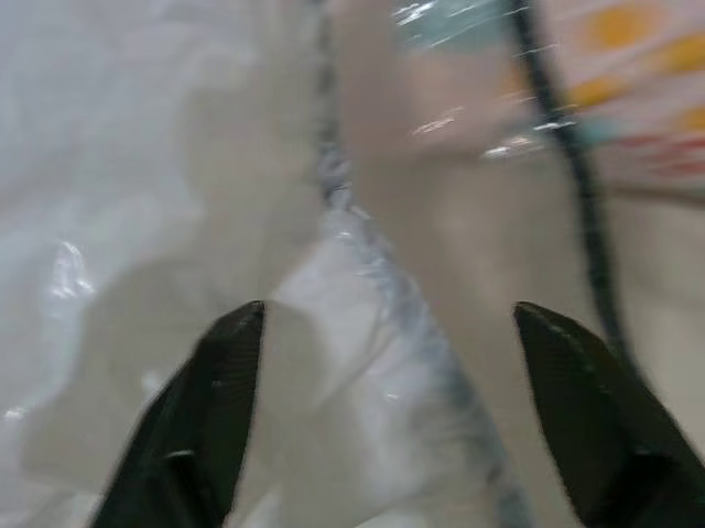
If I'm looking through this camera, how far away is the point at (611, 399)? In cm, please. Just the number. 7.1
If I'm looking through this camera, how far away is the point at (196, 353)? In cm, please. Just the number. 8.3
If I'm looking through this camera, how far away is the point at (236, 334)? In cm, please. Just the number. 8.8
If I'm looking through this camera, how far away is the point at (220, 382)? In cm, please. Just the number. 7.8
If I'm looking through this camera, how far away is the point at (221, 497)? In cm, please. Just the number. 7.5
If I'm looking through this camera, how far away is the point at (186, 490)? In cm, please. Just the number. 6.8
